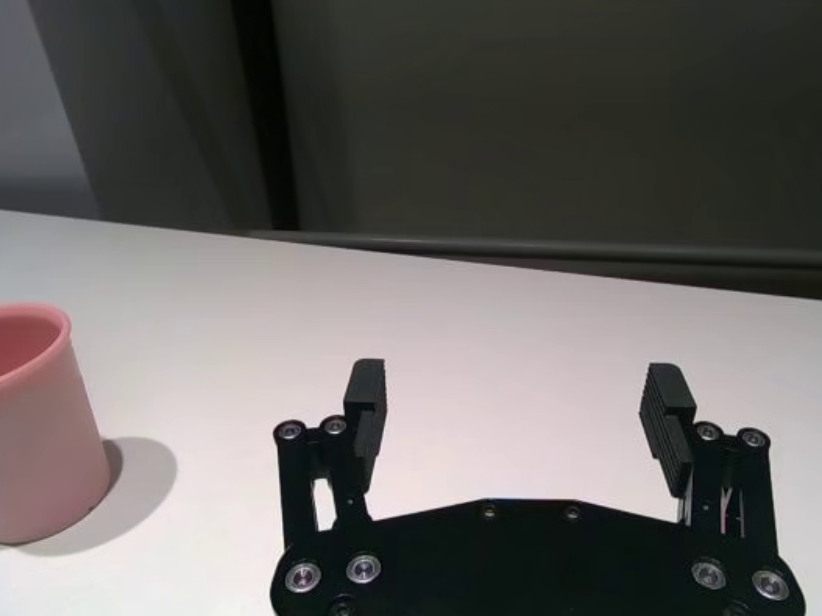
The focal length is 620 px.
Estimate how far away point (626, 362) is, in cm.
37.4
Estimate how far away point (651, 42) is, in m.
0.820
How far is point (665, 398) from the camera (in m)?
0.158
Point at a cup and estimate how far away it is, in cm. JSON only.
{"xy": [24, 423], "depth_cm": 23.5}
